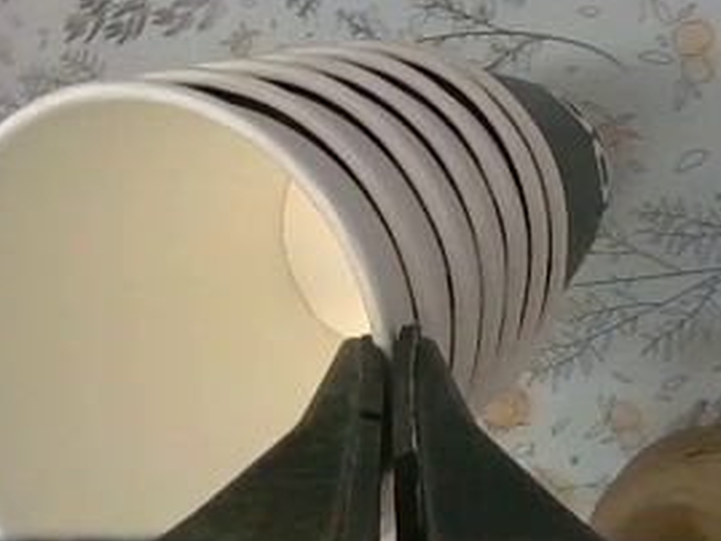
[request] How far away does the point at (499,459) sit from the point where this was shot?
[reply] About 97 mm
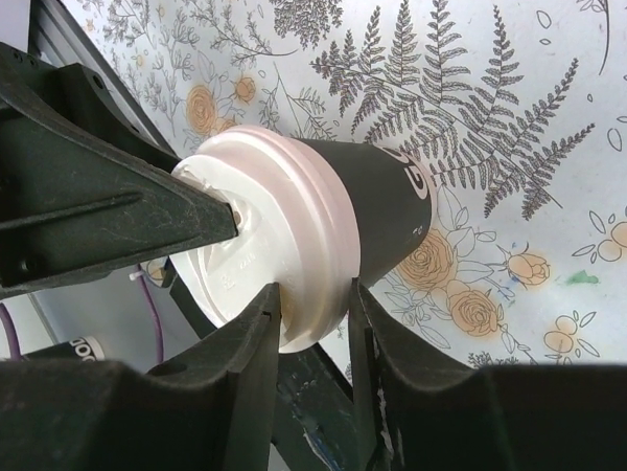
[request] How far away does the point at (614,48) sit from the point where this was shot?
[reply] About 162 mm
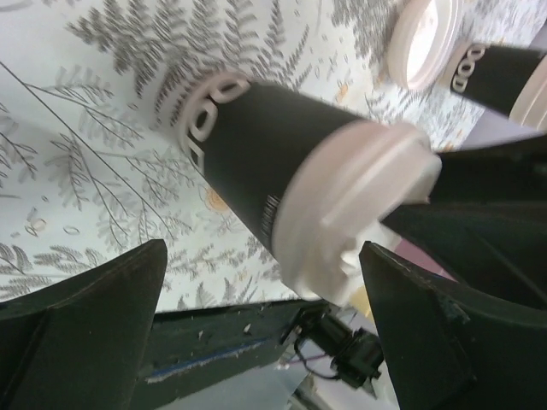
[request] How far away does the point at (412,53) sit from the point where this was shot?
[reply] About 321 mm
